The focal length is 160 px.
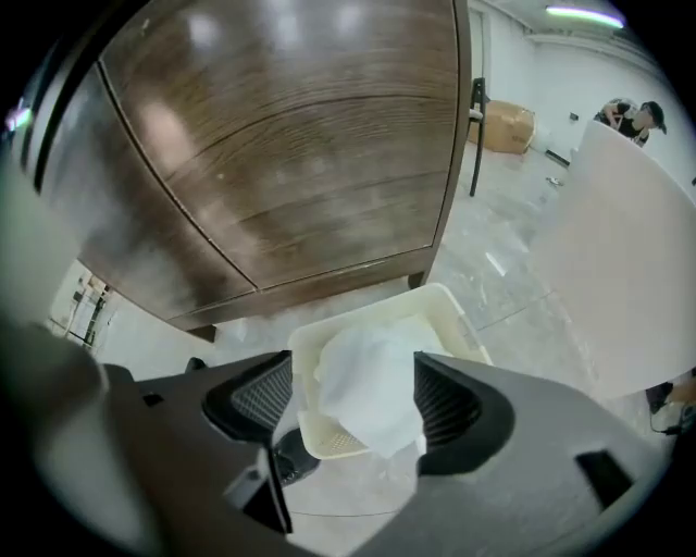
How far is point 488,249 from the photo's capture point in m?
0.53

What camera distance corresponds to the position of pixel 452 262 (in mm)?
528

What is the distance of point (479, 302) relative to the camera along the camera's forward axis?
0.44 metres

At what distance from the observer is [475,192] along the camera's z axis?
771mm

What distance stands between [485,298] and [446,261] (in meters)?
0.18

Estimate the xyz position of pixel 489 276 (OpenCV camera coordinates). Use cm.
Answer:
(49.1, 1.2, 47.3)

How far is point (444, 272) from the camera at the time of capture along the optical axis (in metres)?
0.51

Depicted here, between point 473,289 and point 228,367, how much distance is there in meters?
0.61

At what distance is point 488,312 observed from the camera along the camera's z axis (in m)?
0.41

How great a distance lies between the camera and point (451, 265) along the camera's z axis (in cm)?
52.2

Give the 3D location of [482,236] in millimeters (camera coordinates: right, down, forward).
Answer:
(558, -155, 574)

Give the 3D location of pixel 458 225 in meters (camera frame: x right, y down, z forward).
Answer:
(0.472, -0.208, 0.625)

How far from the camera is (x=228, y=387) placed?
0.115 feet

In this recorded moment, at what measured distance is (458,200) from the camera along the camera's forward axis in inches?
28.83
